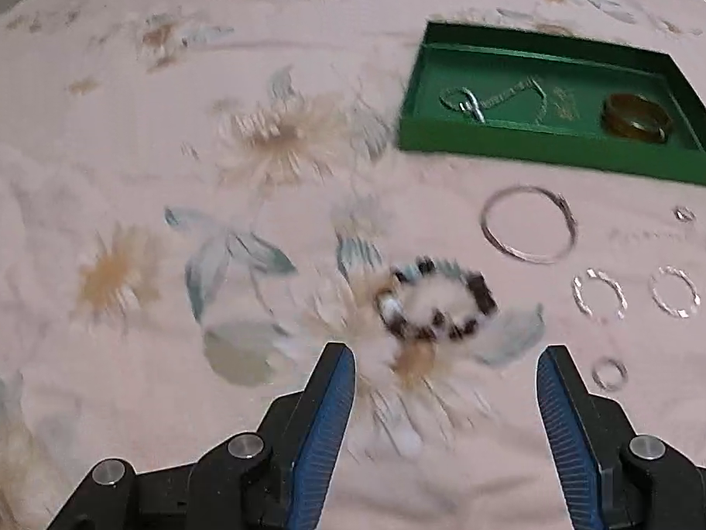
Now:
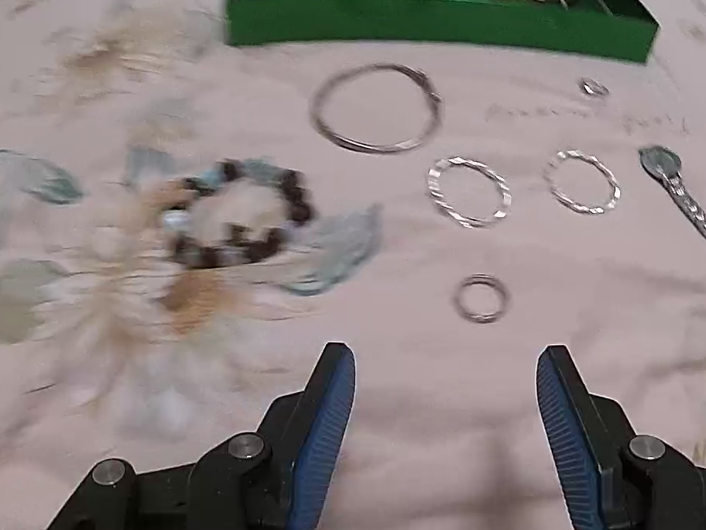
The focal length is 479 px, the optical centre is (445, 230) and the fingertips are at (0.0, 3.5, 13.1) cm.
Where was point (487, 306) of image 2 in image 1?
[614, 380]
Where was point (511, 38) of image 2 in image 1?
[623, 166]
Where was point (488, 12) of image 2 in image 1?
[606, 146]
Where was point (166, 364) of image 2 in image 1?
[400, 409]
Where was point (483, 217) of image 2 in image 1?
[609, 316]
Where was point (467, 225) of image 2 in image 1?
[599, 322]
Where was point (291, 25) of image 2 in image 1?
[452, 141]
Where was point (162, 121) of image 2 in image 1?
[359, 216]
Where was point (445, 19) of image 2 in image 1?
[573, 150]
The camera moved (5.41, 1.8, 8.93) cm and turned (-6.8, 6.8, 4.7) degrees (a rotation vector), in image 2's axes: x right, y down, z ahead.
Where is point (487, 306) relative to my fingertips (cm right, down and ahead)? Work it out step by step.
Match in image 1: (614, 380)
Lens distortion: too large to triangulate
Depth ≈ 18.1 cm
Right of the camera = (x - centre x) * depth / focal length = (487 - 445) * 18.1 / 479 = 1.6 cm
Down from the camera = (y - centre y) * depth / focal length = (306 - 230) * 18.1 / 479 = 2.9 cm
Offset = (right, down, depth) - fingertips = (1.6, 2.9, 18.1) - (0.0, 3.5, 13.1) = (1.6, -0.6, 5.0) cm
Between the fingers? no
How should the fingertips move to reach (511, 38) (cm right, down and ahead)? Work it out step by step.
Match in image 1: (623, 166)
Lens distortion: too large to triangulate
Depth ≈ 29.6 cm
Right of the camera ≈ 4.3 cm
Down from the camera ≈ -12.7 cm
Offset = (right, down, depth) - fingertips = (4.3, -12.7, 29.6) - (0.0, 3.5, 13.1) = (4.3, -16.2, 16.5) cm
Between the fingers? no
